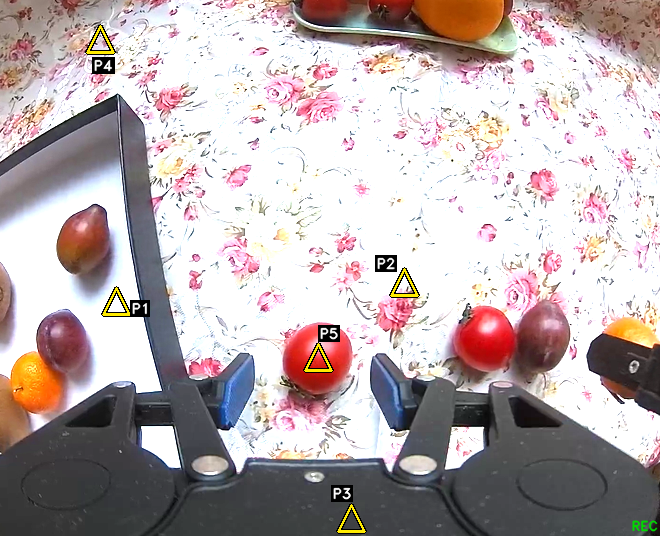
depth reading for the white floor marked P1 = 18 centimeters
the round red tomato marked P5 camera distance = 16 centimeters
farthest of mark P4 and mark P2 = mark P4
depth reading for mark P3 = 5 centimeters
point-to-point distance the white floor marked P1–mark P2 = 17 centimeters
